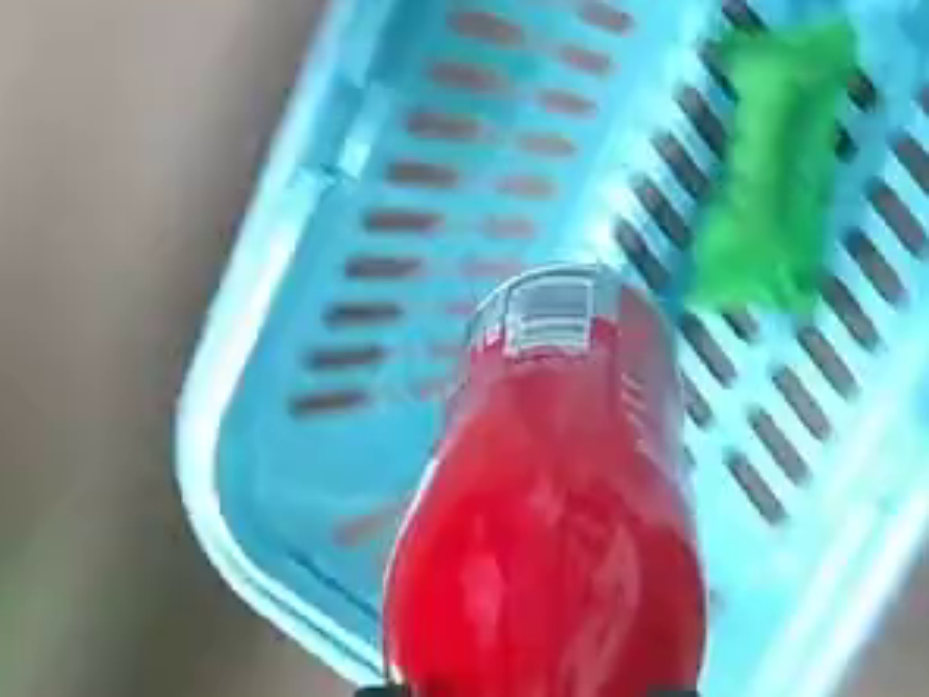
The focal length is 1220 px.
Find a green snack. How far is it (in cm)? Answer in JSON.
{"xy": [761, 237], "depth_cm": 48.6}
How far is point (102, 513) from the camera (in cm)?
68.5
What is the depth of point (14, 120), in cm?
68.9
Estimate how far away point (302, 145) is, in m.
0.390
